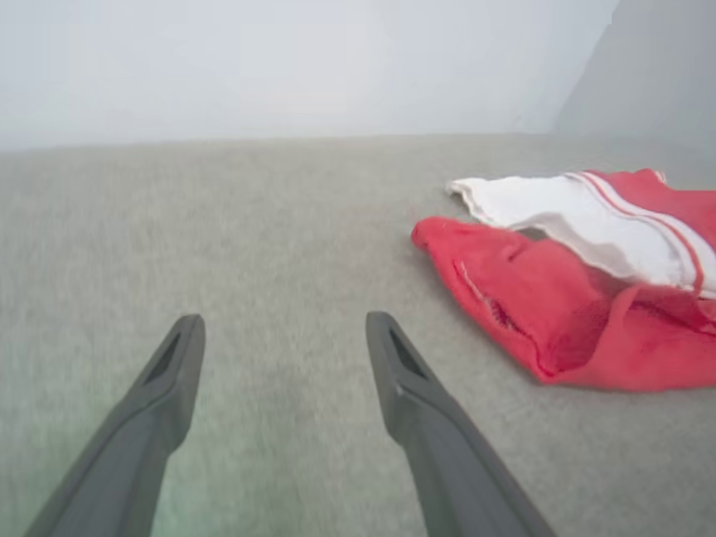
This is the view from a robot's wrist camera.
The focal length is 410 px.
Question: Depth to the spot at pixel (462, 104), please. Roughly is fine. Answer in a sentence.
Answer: The picture puts the spot at pixel (462, 104) at a depth of 25 in.

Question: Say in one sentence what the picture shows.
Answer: A crumpled red and white piece of fabric lies on the right of a grey speckled surface, with two grey gripper fingers in the foreground and a pale wall behind.

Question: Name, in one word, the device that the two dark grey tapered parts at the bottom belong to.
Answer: Gripper

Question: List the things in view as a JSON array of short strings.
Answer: ["red and white fabric item", "grey gripper fingers", "grey speckled surface", "white wall"]

